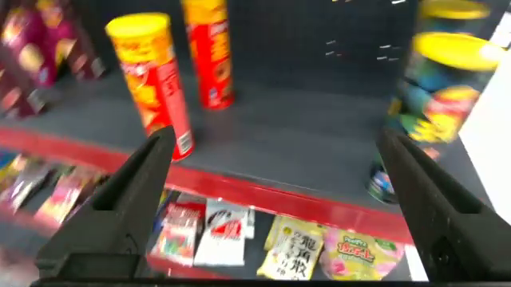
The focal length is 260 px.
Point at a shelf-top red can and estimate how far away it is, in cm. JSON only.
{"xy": [204, 14], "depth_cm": 41.7}
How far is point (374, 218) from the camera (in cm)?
34.8
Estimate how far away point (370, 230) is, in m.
0.355
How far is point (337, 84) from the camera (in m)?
0.574
